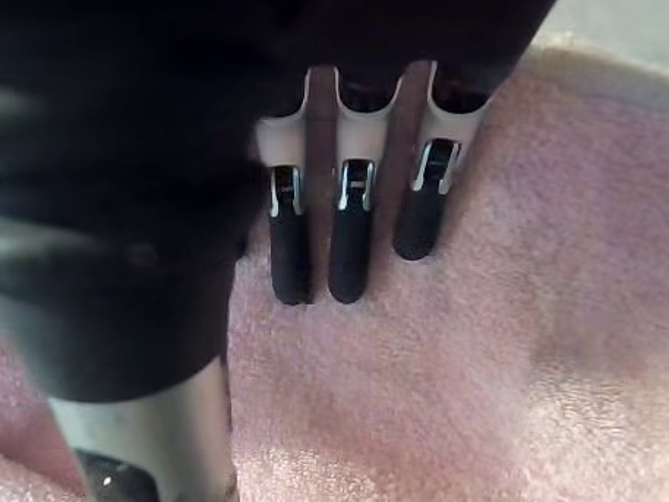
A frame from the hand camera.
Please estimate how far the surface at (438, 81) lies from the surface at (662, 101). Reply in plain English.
About 0.065m, straight-line.
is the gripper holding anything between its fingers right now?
no, nothing can be seen held between its fingers.
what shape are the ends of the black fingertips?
rounded, like capsule ends
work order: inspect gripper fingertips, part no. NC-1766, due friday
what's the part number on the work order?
NC-1766
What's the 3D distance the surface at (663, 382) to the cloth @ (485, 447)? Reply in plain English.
My estimate is 0.061m.
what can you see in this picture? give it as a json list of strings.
["black and silver robot gripper fingers", "pink fuzzy fabric"]
